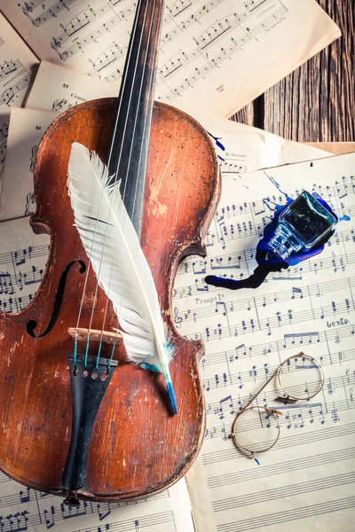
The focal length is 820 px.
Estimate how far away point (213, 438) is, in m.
0.74
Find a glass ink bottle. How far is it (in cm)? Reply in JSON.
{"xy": [301, 226], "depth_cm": 74.0}
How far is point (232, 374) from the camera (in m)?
0.75
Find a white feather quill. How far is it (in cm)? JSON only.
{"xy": [118, 262], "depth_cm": 64.0}
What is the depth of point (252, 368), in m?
0.75
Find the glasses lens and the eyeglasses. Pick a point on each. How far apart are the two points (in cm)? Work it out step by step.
Glasses lens: pixel (256, 429), depth ≈ 74.0 cm
Eyeglasses: pixel (266, 418), depth ≈ 74.5 cm
Gap in the image plane ≈ 1.3 cm
Depth gap = 74.5 − 74.0 = 0.5 cm
Total distance = √(gap in the image plane² + depth gap²) = √(1.3² + 0.5²) = 1.4 cm
